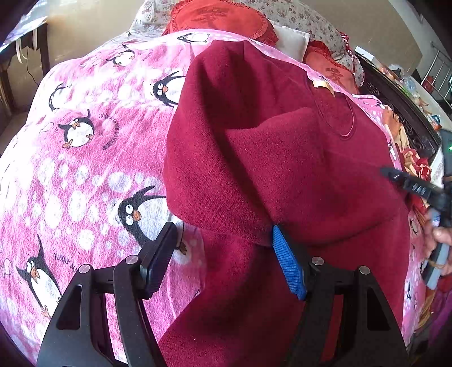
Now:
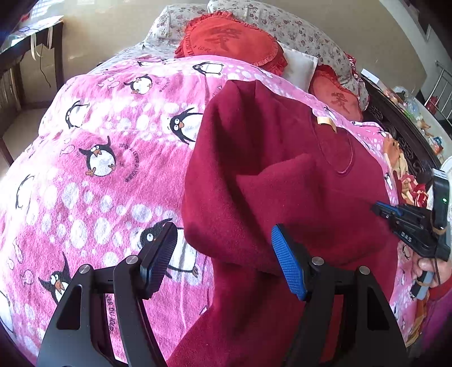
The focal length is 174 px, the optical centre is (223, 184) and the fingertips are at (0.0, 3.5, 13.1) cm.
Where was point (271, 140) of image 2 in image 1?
[264, 98]
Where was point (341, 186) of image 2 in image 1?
[344, 149]
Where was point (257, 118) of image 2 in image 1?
[248, 75]
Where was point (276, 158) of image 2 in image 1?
[271, 115]
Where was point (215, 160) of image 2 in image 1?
[202, 113]
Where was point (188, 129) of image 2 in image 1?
[172, 93]
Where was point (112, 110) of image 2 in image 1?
[93, 85]
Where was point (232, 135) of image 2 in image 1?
[220, 89]
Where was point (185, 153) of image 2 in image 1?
[169, 116]
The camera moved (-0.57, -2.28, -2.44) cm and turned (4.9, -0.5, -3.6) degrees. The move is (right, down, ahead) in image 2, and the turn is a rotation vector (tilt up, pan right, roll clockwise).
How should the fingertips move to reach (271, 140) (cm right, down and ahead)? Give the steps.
Same point in image 1: (264, 98)
Lens distortion: too large to triangulate
Depth by eye ≈ 20.7 cm
Right of the camera ≈ 5.9 cm
Down from the camera ≈ -5.5 cm
From the fingertips = (right, down, depth) − fingertips = (5.9, -5.5, 20.7) − (0.0, 3.5, 13.1) = (5.9, -9.0, 7.6) cm
Between the fingers? no
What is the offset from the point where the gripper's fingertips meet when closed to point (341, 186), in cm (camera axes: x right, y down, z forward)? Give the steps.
Same point in image 1: (344, 149)
Lens distortion: too large to triangulate
Depth by eye ≈ 22.3 cm
Right of the camera ≈ 18.0 cm
Down from the camera ≈ 0.2 cm
From the fingertips = (right, down, depth) − fingertips = (18.0, 0.2, 22.3) − (0.0, 3.5, 13.1) = (18.0, -3.3, 9.2) cm
Between the fingers? no
